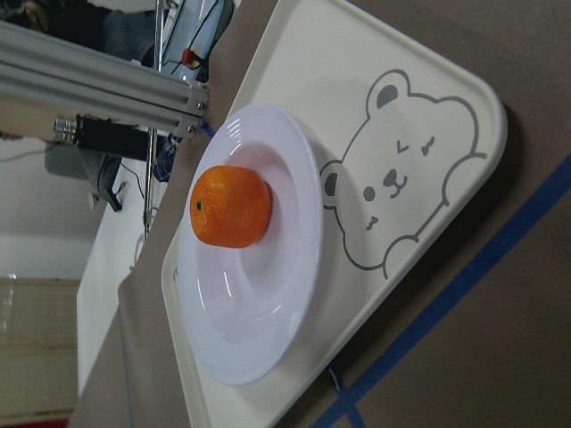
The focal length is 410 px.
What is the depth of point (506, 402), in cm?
17.9
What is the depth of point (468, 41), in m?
0.21
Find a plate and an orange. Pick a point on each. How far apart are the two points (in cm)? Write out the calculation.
Plate: at (244, 298), depth ≈ 33.8 cm
Orange: at (230, 198), depth ≈ 30.4 cm
Gap across the image ≈ 8.1 cm
Depth gap = 33.8 - 30.4 = 3.4 cm
Distance = √(gap across the image² + depth gap²) = √(8.1² + 3.4²) = 8.8 cm
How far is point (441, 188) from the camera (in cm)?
20.5
